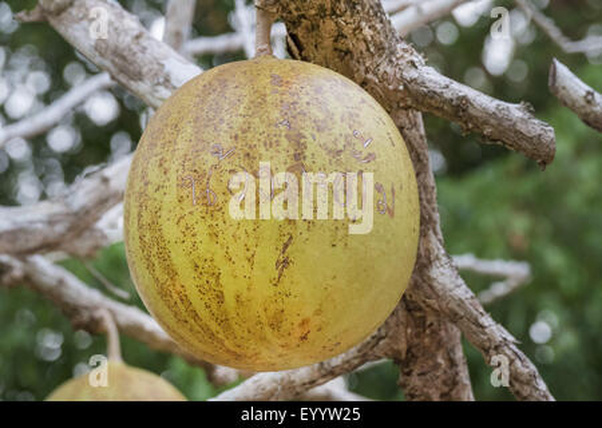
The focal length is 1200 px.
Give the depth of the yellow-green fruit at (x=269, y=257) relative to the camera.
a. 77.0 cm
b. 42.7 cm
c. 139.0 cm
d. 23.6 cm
a
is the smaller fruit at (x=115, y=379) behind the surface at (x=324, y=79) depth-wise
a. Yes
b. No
a
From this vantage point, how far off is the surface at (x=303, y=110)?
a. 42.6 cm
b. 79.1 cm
b
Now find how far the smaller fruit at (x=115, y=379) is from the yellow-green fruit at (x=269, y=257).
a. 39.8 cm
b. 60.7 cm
a
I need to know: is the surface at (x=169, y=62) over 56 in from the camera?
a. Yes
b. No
b
